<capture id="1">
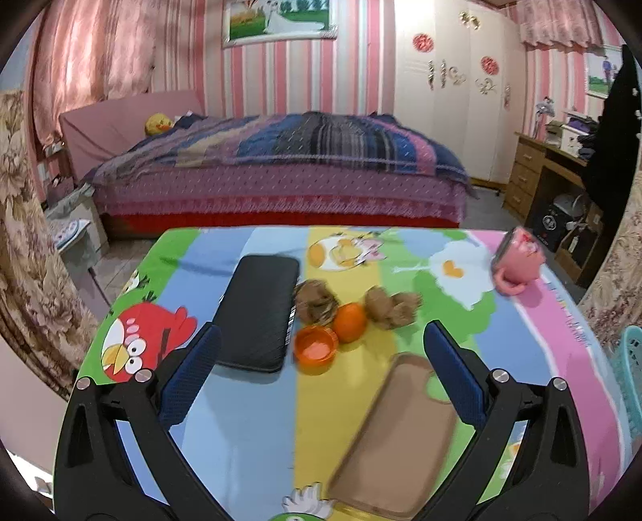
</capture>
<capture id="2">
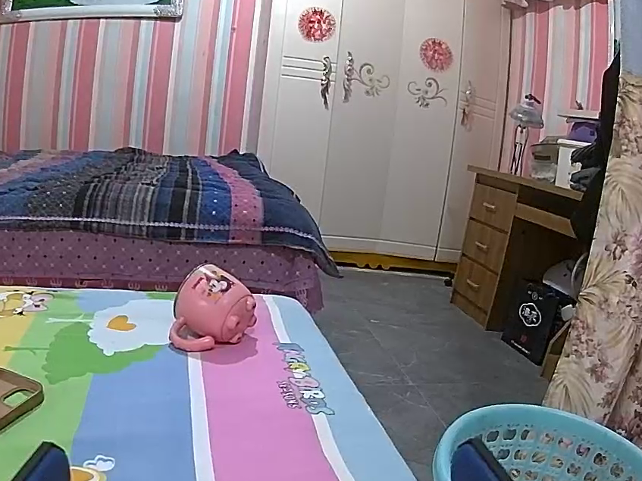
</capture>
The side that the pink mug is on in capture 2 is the left.
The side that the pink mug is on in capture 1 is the right.
